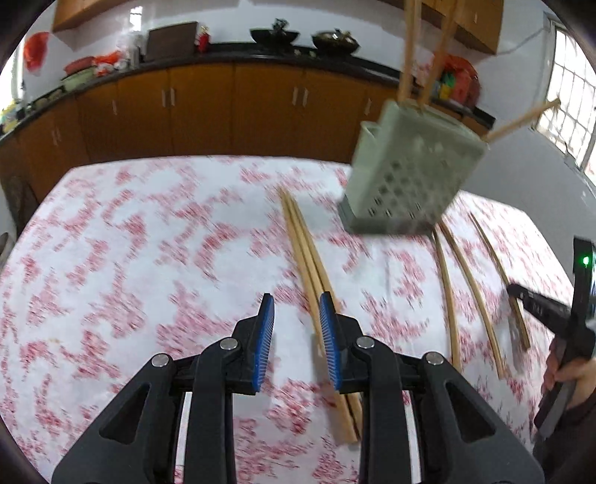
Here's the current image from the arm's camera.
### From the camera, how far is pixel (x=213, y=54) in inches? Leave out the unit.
39.0

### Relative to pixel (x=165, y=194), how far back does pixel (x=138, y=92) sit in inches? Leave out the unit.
25.6

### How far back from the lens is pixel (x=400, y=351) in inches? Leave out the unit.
6.3

